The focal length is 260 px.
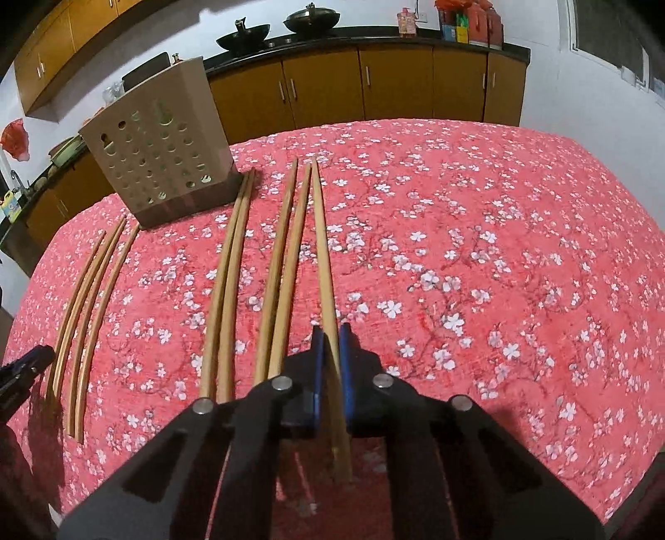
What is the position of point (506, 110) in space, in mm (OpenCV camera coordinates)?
(1146, -1058, 1132)

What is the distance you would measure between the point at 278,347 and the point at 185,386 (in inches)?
2.46

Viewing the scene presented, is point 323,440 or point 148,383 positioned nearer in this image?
point 323,440

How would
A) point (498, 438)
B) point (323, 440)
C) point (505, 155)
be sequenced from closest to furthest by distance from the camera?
1. point (498, 438)
2. point (323, 440)
3. point (505, 155)

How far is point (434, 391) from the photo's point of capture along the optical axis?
0.104 m

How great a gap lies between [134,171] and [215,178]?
86 mm

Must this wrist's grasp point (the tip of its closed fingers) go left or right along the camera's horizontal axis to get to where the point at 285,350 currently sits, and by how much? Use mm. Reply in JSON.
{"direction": "left", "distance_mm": 25}

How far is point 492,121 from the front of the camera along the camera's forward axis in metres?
1.206

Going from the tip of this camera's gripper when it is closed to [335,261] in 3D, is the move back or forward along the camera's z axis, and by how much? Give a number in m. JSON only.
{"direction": "forward", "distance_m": 0.032}

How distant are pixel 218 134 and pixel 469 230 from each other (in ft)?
0.747

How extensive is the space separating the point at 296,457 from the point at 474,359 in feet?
0.321

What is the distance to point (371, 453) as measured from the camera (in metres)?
0.091

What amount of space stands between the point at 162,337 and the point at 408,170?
0.808 feet

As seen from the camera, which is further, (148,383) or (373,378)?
(148,383)

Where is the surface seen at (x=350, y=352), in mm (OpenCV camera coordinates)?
(7, 30, 90)

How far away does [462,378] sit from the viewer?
0.105 metres

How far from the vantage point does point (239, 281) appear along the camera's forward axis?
0.161m

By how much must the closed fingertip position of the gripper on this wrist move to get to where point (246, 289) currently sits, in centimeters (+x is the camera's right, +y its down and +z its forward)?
(-5.5, -2.5, 2.7)

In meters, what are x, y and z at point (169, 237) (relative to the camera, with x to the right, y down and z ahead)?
(-0.153, -0.032, 0.205)

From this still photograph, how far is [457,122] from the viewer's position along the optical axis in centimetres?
31.0

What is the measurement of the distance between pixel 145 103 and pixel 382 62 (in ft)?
4.220

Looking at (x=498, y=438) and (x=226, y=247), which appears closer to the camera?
(x=498, y=438)

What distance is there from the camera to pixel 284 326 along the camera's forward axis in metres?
0.134

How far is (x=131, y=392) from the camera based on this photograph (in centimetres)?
11.5

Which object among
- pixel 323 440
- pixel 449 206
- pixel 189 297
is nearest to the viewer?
pixel 323 440

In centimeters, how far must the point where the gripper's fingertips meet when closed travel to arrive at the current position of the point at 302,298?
3.3

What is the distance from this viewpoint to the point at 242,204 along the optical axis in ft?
0.686
